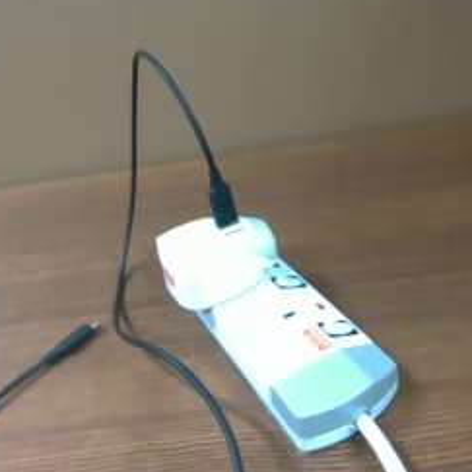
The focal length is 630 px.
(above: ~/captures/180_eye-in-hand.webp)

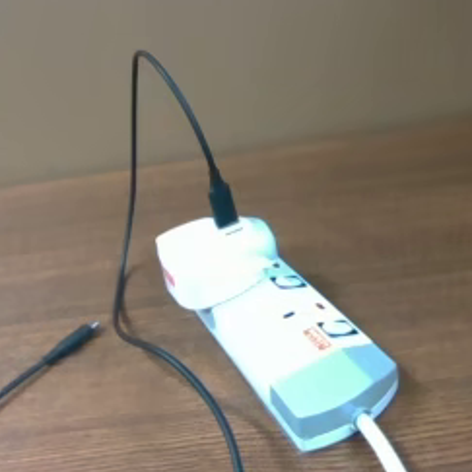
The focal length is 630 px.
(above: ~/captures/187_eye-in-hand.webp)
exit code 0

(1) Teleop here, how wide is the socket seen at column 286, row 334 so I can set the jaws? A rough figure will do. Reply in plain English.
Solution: A grasp on the socket seen at column 286, row 334 requires a jaw opening of about 0.06 meters.
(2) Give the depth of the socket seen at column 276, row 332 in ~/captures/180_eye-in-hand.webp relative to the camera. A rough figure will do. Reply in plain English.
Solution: The depth of the socket seen at column 276, row 332 in ~/captures/180_eye-in-hand.webp is 0.35 meters.
